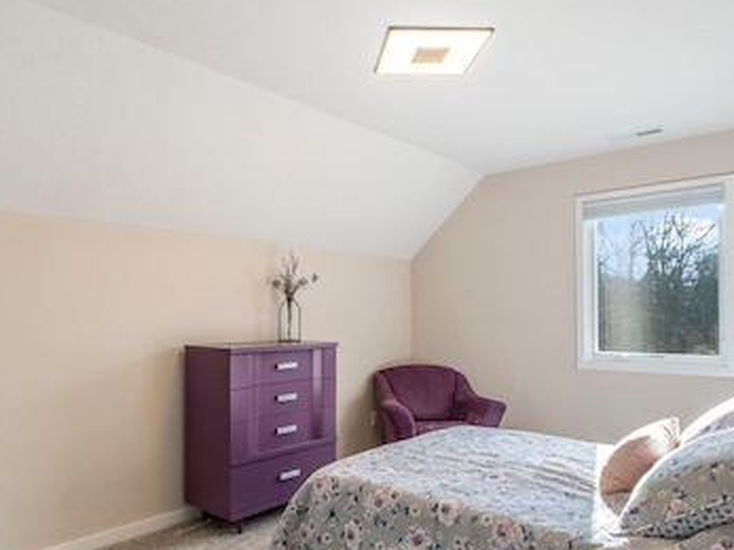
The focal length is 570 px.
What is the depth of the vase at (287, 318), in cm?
420.3
